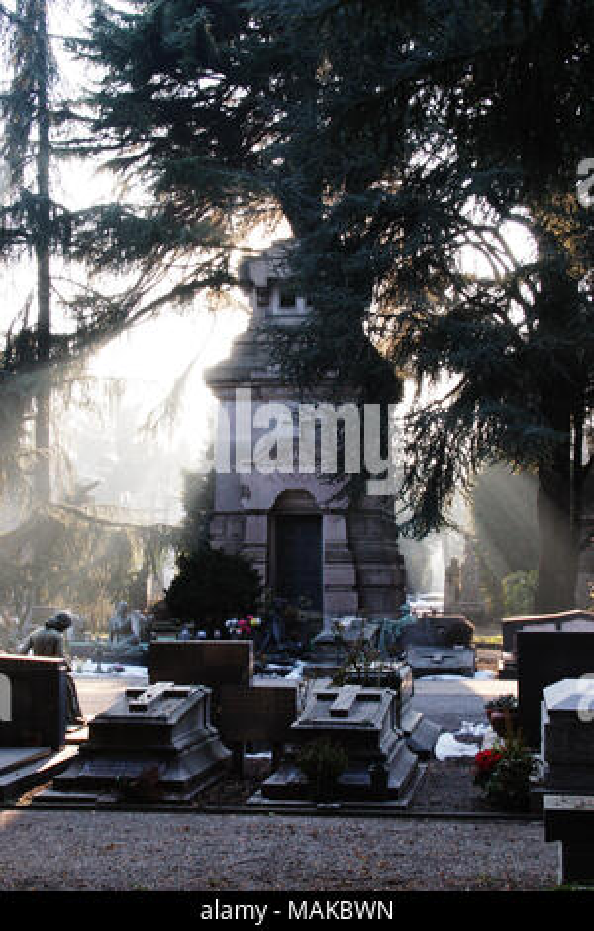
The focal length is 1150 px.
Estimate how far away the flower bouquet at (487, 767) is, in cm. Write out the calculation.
Opposite edges: (496, 746), (476, 785)
Actual size ≈ 34.0 cm
Size in the image = √((496 − 476)² + (785 − 746)²) = 44 px
Depth = focal length × actual size ÷ size in the image = 1150 × 34.0 ÷ 44 = 888.6 cm
